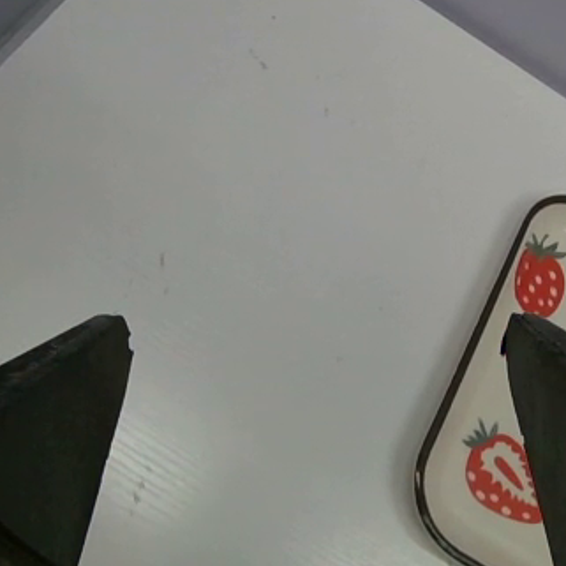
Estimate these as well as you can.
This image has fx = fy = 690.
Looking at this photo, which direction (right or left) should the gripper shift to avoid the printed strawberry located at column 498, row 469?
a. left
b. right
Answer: a. left
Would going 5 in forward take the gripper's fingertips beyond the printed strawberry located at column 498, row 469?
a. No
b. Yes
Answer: b. Yes
